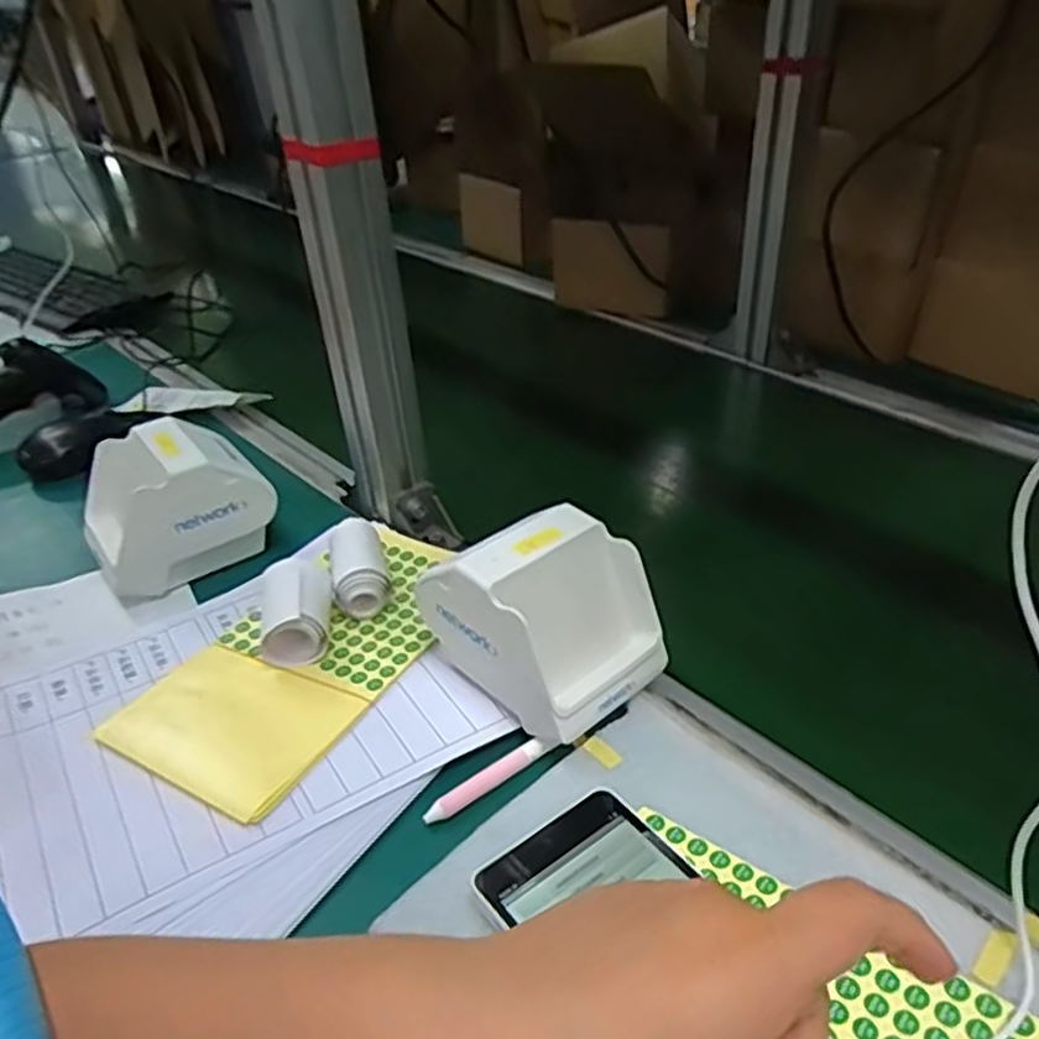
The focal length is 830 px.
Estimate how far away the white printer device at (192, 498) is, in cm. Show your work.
Endpoints: (94, 555), (268, 479)
True span ≈ 13.8 cm
Span in the image = sqrt((268 - 94)^2 + (555 - 479)^2) = 190 px
Distance = focal length * true span / span in the image = 830 * 13.8 / 190 = 60.3 cm
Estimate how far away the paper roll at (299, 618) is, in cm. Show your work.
Endpoints: (297, 556), (294, 667)
True span ≈ 6.9 cm
Span in the image = sqrt((297 - 294)^2 + (667 - 556)^2) = 111 px
Distance = focal length * true span / span in the image = 830 * 6.9 / 111 = 51.6 cm
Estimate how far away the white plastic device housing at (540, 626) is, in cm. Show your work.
Endpoints: (449, 663), (640, 554)
True span ≈ 12.5 cm
Span in the image = sqrt((640 - 449)^2 + (663 - 554)^2) = 220 px
Distance = focal length * true span / span in the image = 830 * 12.5 / 220 = 47.2 cm
